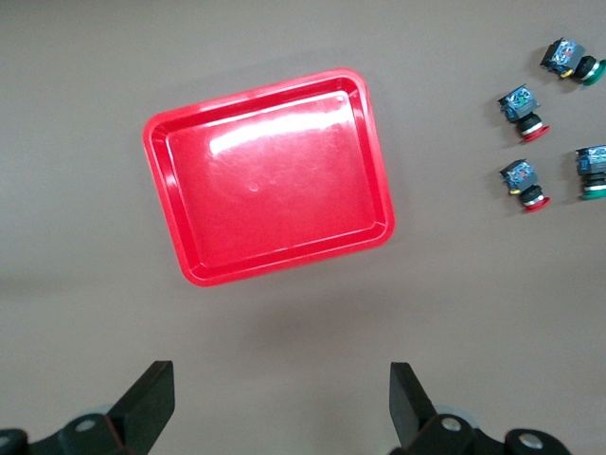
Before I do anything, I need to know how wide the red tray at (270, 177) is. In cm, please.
About 32.6cm

